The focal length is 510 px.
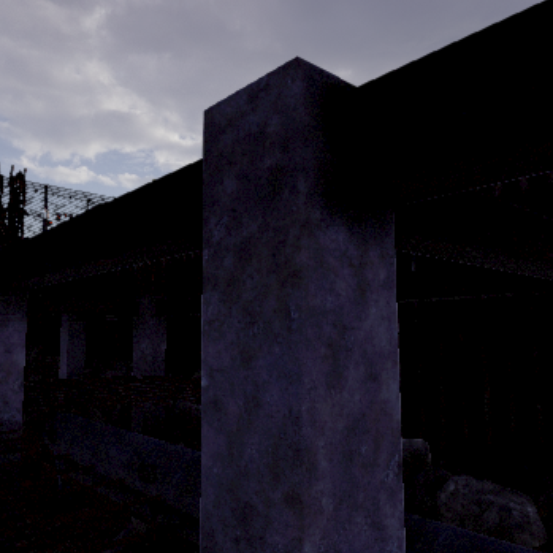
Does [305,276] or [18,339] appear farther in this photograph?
[18,339]

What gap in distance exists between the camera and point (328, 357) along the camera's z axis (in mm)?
1904

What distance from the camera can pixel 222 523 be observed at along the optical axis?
2.04m

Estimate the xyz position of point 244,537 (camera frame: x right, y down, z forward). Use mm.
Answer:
(-127, 1005, 1941)

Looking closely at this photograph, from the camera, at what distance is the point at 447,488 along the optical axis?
24.4 feet

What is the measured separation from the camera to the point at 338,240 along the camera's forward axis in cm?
201

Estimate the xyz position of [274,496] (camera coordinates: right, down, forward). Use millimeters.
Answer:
(-11, 799, 1843)

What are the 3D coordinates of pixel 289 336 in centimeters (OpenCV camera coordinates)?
(4, 22, 185)

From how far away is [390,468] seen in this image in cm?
211

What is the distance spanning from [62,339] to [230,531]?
1585 cm

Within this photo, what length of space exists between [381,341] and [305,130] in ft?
2.98

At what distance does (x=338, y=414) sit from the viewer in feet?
6.27

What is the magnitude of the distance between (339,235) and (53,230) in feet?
9.76

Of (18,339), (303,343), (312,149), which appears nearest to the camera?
(303,343)

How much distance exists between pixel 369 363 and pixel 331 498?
534 millimetres

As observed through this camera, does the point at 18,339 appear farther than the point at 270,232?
Yes

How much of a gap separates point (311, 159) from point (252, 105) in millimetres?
389

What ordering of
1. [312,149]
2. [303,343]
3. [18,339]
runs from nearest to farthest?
[303,343], [312,149], [18,339]

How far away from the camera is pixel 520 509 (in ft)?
22.7

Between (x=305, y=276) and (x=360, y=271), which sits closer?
(x=305, y=276)

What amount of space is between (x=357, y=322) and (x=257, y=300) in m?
0.41

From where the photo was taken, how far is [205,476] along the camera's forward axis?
2147 mm

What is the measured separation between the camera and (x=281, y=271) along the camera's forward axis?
191cm
